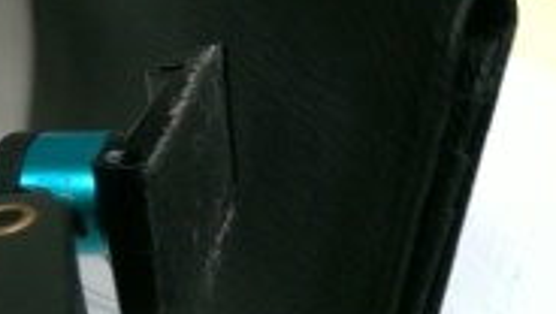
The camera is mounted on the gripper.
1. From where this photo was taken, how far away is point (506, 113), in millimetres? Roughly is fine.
Its depth is about 311 millimeters.
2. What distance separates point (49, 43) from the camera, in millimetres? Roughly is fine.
Around 228 millimeters.
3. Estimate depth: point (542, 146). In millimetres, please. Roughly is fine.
It's about 304 millimeters away.
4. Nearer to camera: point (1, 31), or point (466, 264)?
Pretty sure it's point (1, 31).
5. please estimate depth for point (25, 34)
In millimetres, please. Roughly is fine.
Close to 238 millimeters.
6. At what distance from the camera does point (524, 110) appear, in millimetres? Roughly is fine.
It's 313 millimeters away.
